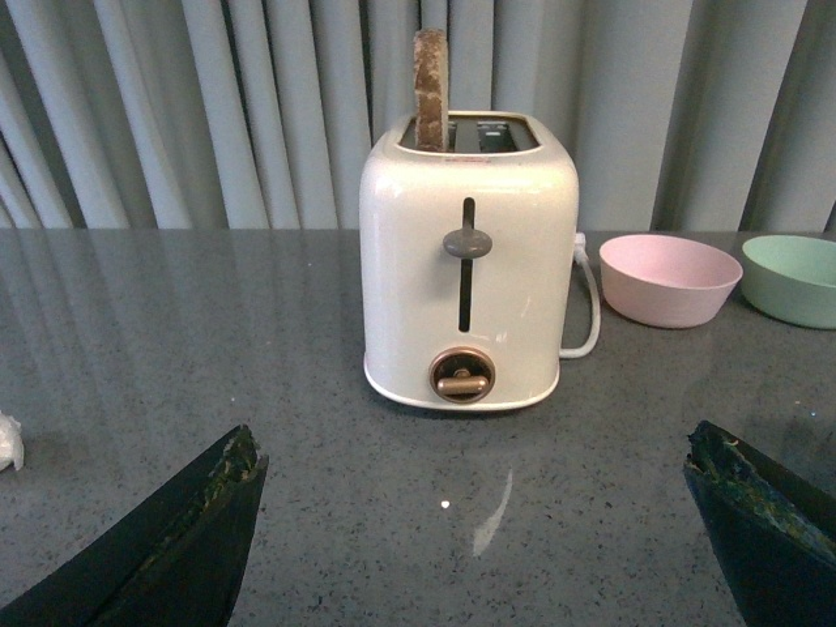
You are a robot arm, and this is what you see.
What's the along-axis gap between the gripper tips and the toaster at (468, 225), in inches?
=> About 7.0 in
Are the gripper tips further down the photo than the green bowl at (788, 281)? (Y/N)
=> Y
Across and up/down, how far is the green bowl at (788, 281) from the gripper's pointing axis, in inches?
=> Right by 11.7 in, then down by 4.6 in
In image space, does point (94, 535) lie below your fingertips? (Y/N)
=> Y
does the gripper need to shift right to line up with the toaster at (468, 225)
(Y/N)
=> Y
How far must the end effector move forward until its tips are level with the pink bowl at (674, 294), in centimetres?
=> About 29.0 cm
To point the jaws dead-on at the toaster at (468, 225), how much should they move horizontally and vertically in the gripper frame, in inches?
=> Right by 0.7 in, then down by 0.9 in
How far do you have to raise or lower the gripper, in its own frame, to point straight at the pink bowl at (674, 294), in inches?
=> Down by 4.7 in
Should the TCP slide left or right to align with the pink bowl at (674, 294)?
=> Right
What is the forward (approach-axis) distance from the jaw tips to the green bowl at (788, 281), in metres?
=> About 0.308 m
